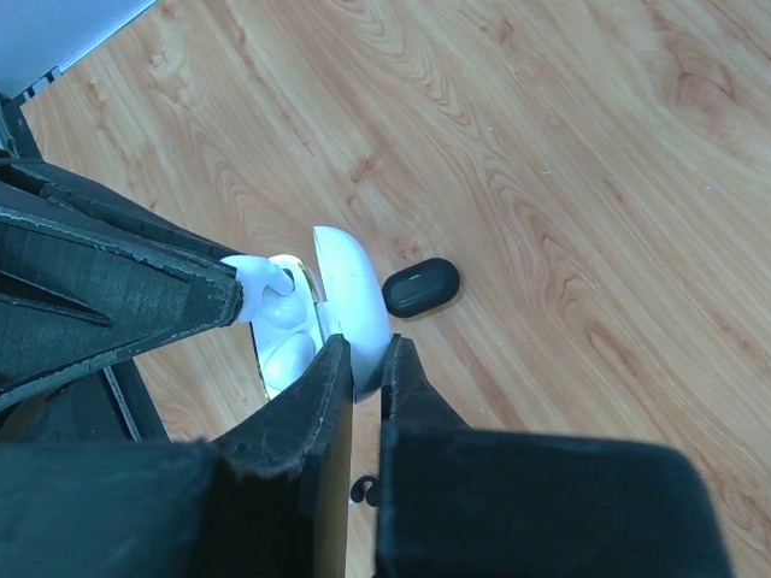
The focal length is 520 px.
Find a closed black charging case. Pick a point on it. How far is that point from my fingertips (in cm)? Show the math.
Where the fingertips would meet: pixel (363, 348), depth ≈ 14.9 cm
Closed black charging case: pixel (421, 287), depth ≈ 42.1 cm
Ahead = object depth - fingertip depth = 42.1 - 14.9 = 27.2 cm
Right of the fingertips ≈ 3.6 cm
Down from the fingertips ≈ -1.7 cm
Distance = sqrt(ahead^2 + right^2 + down^2) = sqrt(27.2^2 + 3.6^2 + (-1.7)^2) = 27.5 cm
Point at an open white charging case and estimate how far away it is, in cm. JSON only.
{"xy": [351, 295], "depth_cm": 13.8}
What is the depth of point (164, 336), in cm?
13.6
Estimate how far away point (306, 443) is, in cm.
7.5
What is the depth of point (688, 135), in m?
0.422
